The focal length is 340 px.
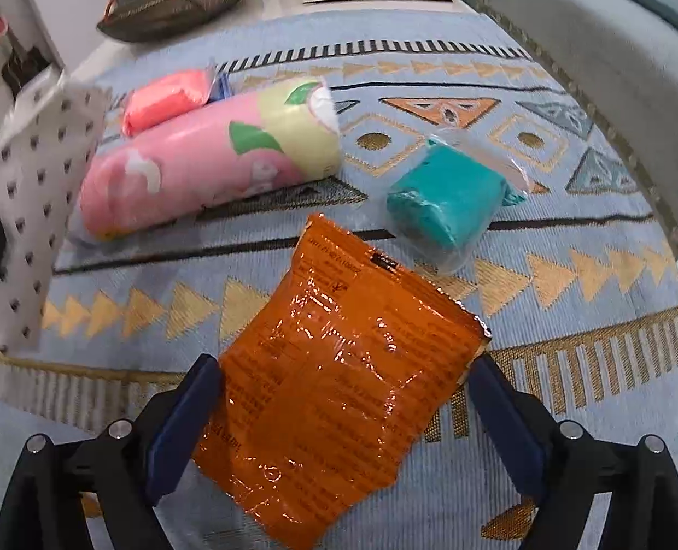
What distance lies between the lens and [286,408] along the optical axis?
4.16 inches

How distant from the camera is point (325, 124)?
127 mm

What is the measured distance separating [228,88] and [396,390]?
0.222 meters

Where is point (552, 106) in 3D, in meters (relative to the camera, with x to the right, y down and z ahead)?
(0.159, -0.126, 0.192)

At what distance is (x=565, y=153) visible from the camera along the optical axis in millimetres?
167

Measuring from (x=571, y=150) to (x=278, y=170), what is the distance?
181 mm

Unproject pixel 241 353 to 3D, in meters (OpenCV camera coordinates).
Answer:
(-0.035, 0.029, 0.117)

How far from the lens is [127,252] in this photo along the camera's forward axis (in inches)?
6.22

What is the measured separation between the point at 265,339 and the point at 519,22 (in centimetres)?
104.7

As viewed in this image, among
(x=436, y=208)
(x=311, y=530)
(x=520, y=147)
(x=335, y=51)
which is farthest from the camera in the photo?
(x=335, y=51)

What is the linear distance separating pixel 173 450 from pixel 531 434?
0.091 meters

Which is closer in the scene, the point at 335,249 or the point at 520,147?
the point at 335,249

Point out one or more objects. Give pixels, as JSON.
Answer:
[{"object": "sofa", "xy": [649, 60]}]

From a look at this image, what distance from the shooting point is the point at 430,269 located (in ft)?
0.453

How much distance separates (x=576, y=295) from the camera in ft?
0.407

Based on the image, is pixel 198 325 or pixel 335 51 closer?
pixel 198 325

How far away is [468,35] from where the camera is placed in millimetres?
256

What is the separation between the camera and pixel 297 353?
0.373ft
